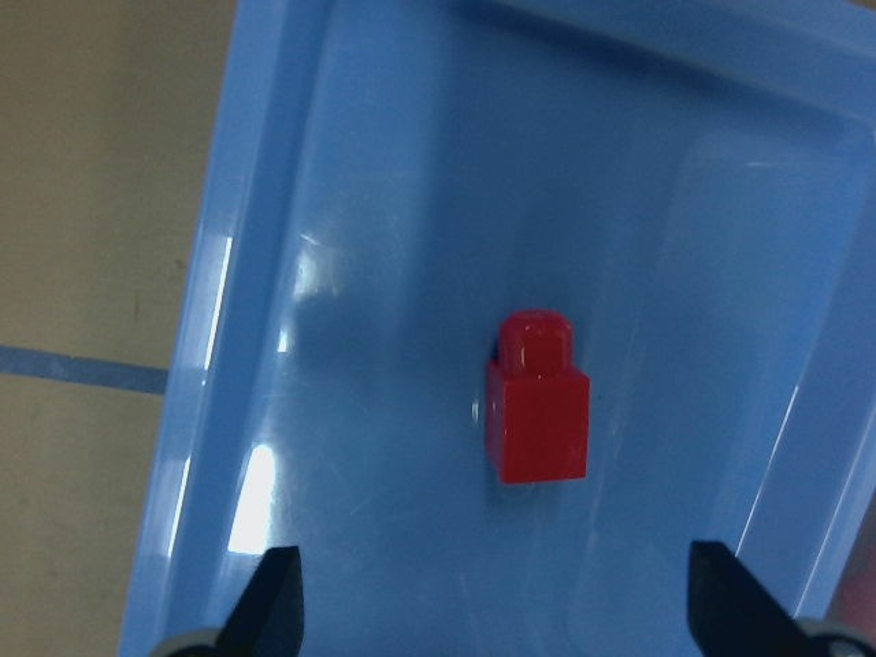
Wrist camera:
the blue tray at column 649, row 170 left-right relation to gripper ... right
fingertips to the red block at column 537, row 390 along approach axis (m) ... 0.05
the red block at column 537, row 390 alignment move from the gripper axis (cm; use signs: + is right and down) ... [2, -3]
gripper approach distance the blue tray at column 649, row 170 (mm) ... 72
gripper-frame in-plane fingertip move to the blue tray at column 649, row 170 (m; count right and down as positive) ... [0.06, -0.11]
